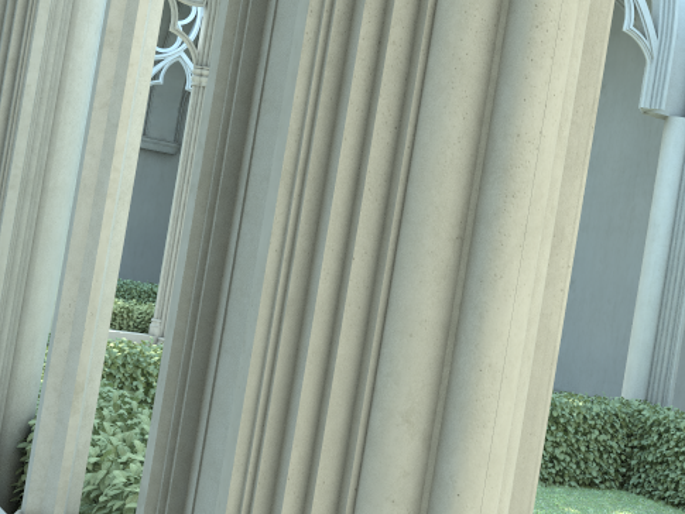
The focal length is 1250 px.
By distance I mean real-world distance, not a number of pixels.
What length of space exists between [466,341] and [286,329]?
0.34 m

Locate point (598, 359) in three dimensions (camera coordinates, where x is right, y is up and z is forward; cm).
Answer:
(432, -173, 2105)

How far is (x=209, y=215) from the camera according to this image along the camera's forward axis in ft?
8.78

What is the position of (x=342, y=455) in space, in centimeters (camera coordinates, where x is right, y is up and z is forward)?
(0, -36, 230)

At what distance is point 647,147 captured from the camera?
68.0 ft

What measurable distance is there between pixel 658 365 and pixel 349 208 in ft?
39.3

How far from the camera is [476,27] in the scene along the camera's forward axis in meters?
2.25

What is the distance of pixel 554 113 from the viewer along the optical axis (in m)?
2.24

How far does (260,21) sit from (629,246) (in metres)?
18.8

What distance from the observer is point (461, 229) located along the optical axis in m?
2.26

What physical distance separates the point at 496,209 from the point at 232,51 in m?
0.78

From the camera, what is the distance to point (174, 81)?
28810 mm

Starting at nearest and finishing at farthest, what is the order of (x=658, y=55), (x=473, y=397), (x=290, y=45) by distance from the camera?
1. (x=473, y=397)
2. (x=290, y=45)
3. (x=658, y=55)

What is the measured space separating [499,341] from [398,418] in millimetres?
228

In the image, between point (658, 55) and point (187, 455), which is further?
point (658, 55)

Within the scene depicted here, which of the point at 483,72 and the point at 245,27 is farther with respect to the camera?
the point at 245,27

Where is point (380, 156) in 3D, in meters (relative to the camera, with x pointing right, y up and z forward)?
(0.07, 0.19, 2.29)

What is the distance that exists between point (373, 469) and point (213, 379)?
1.72ft

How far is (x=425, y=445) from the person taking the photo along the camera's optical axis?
2257 millimetres

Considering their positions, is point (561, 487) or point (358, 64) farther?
point (561, 487)

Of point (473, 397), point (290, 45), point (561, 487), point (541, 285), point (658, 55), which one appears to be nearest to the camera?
point (473, 397)

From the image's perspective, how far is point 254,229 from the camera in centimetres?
259

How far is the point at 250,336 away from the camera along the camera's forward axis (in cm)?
233
